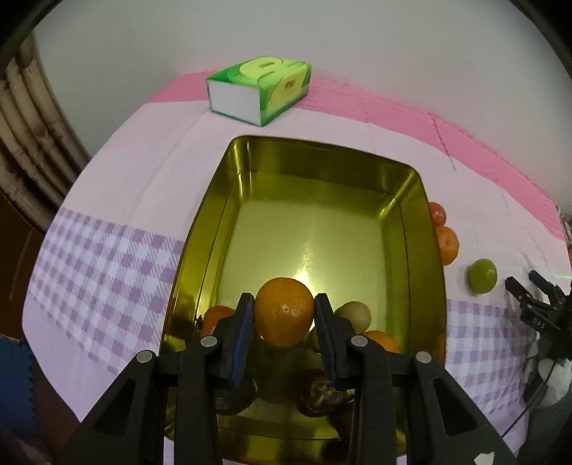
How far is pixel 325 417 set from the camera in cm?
12.2

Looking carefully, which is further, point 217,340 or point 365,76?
point 365,76

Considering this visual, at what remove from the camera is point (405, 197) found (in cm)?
19.2

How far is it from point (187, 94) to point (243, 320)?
1.328 ft

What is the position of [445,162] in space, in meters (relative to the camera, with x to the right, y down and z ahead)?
(0.254, -0.127, 0.260)

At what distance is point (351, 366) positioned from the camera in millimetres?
67

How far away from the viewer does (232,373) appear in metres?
0.065

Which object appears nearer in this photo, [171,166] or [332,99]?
[171,166]

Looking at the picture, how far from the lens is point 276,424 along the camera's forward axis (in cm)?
11.9

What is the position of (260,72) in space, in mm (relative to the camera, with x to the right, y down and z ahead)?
(-31, -217, 217)

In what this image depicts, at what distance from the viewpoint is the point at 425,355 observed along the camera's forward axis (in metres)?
0.062

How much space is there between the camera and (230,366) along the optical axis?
6.7cm

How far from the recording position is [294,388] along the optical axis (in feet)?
0.416

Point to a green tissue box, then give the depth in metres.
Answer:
(259,89), 0.210 metres

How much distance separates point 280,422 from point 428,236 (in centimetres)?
18.2

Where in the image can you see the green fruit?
[481, 275]

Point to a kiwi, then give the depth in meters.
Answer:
(353, 314), 0.141 meters

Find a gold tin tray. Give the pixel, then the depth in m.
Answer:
[322,171], 0.204 m

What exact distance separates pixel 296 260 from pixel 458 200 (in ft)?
0.801

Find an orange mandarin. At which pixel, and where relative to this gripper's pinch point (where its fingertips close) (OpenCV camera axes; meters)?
[284, 316], offset (0.000, 0.002, -0.023)

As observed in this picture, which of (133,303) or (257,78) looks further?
(257,78)

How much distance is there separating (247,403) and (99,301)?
0.163 m
